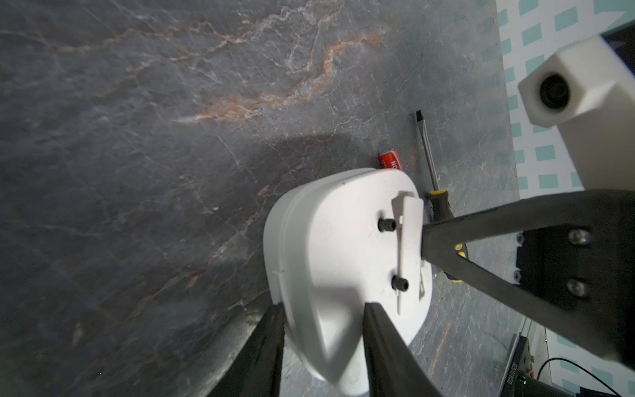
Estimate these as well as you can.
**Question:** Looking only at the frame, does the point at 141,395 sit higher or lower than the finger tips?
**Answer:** lower

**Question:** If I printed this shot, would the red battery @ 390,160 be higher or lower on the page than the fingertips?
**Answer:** higher

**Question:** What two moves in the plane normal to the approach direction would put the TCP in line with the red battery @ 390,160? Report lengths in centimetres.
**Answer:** 5.3 right and 3.2 up

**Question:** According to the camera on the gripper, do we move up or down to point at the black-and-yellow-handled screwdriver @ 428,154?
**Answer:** up

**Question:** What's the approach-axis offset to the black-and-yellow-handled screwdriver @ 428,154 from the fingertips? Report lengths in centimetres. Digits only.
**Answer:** 14.5

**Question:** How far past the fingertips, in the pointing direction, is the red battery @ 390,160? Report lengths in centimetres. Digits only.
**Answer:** 9.8

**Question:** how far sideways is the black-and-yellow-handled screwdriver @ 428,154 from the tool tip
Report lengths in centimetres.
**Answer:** 10.4 right

